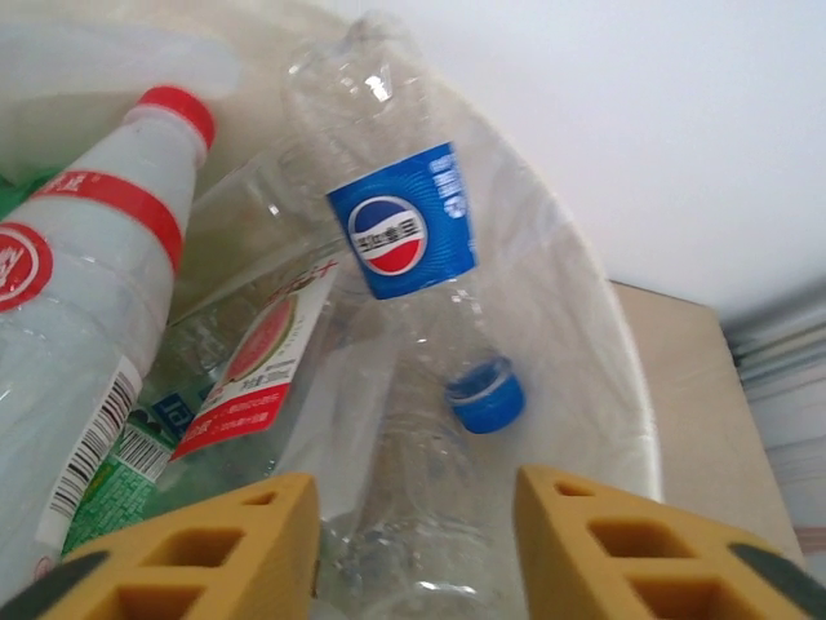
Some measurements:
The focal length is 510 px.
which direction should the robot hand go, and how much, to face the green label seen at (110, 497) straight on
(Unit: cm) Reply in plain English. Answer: That's 10.6 centimetres left and 6.6 centimetres down.
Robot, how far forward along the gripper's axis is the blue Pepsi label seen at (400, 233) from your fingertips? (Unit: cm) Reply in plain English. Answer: Looks like 8.9 centimetres.
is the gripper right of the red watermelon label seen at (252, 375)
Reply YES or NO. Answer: YES
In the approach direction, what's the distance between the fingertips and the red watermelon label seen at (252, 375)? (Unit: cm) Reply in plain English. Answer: Close to 7.2 centimetres.
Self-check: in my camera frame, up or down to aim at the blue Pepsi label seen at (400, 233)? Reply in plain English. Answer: Move the hand up.
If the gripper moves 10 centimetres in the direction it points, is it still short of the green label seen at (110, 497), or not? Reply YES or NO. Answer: NO
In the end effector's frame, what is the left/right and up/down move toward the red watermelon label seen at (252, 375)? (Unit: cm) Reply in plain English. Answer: Shift 5.4 centimetres left and 2.3 centimetres down.
